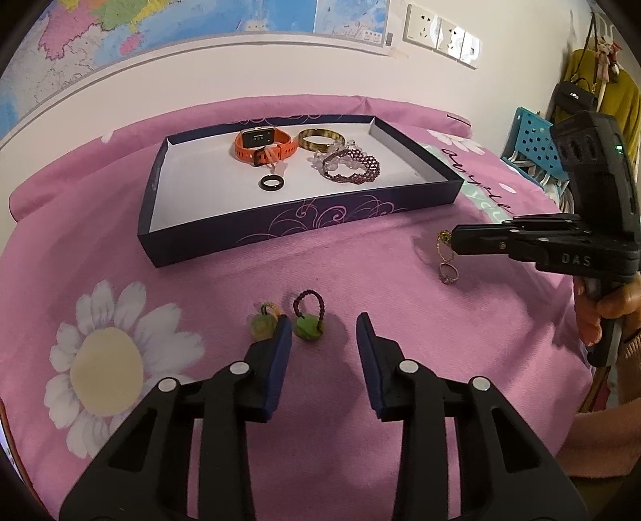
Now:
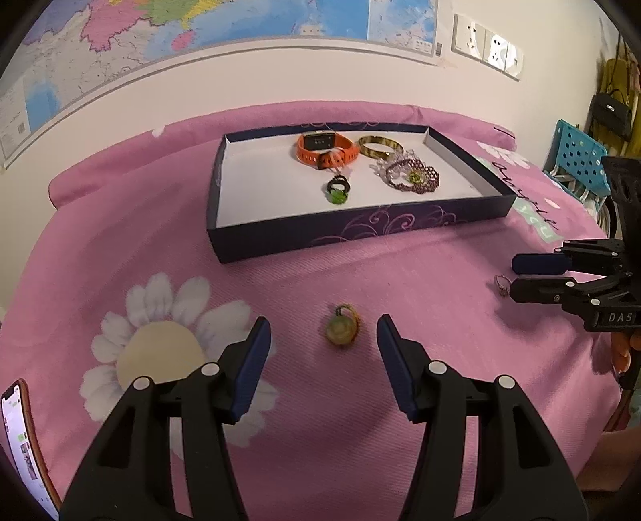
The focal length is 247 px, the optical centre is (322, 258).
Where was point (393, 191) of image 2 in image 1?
[330, 183]
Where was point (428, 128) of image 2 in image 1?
[373, 118]
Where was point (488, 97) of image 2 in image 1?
[442, 86]
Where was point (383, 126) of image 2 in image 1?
[326, 118]
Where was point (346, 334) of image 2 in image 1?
[267, 332]
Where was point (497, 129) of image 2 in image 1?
[451, 117]
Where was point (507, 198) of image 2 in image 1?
[453, 183]
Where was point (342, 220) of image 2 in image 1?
[269, 216]
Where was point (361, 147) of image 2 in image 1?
[301, 140]
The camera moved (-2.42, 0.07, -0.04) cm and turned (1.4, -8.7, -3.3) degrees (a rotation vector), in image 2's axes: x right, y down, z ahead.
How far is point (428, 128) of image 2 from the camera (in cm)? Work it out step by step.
Same point in image 1: (373, 118)
Lens distortion: too large to triangulate
Depth ≈ 31.6 cm
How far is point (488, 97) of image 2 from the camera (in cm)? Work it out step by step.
Same point in image 1: (442, 86)
Lens distortion: too large to triangulate
Depth ≈ 37.3 cm
